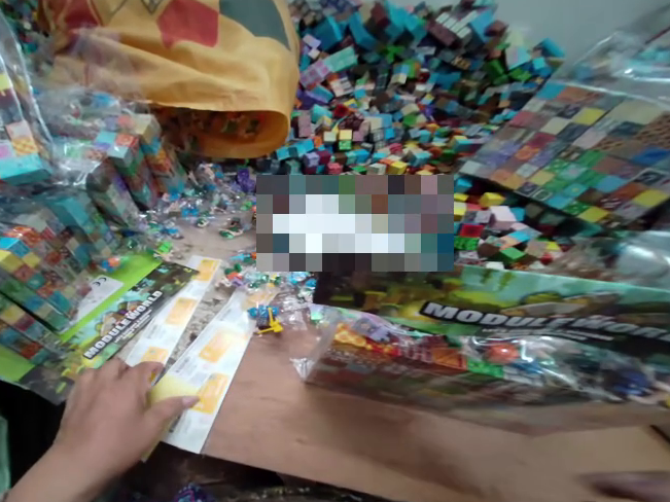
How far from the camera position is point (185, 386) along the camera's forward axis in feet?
0.937

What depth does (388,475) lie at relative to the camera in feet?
0.889

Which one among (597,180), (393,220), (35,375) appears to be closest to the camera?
(35,375)

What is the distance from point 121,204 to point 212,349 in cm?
26.5

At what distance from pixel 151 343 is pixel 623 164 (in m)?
0.602

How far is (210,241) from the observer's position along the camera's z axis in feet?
1.539

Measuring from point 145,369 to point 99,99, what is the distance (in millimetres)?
369

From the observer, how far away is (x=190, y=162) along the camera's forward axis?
468 mm

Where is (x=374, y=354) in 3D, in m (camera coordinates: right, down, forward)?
(0.026, 0.092, 0.229)

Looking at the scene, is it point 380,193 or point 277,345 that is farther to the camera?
point 380,193

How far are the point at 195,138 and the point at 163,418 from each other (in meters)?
0.485

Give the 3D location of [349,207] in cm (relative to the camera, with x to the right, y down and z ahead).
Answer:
(2.1, -10.5, 66.0)

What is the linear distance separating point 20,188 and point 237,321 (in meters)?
0.283

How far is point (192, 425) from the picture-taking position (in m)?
0.257

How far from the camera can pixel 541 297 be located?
192 millimetres

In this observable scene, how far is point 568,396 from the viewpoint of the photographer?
23.8 cm

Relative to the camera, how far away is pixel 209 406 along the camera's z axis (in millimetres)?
272

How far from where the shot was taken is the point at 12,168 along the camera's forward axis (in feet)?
0.766

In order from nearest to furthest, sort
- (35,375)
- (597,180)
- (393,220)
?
1. (35,375)
2. (597,180)
3. (393,220)

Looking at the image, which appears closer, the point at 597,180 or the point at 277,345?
the point at 277,345

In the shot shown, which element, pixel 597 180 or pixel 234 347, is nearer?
pixel 234 347

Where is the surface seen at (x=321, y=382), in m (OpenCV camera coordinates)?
(-0.010, 0.166, 0.306)

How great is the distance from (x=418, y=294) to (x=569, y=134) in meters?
0.445
